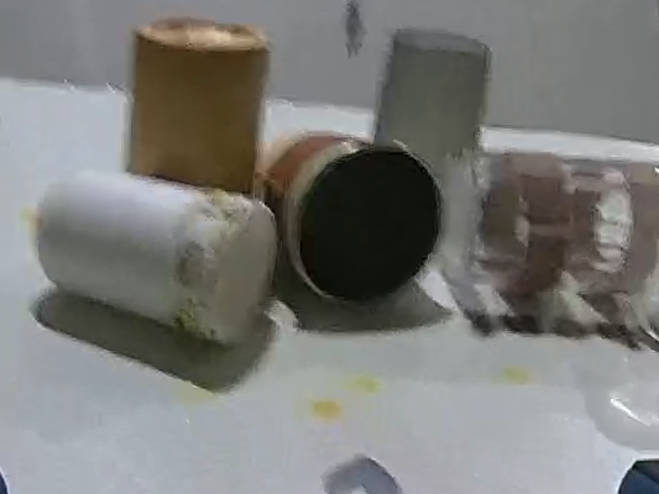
Is the white cup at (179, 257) too big across to fit between gripper fingers set to 7.6 cm? Return a boolean.
Answer: False
Relative to the tall brown canister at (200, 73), is the white cup up or down in the image?
Answer: Down
Should the white cup go left or right if it is to be horizontally centred in this photo?
Answer: Right
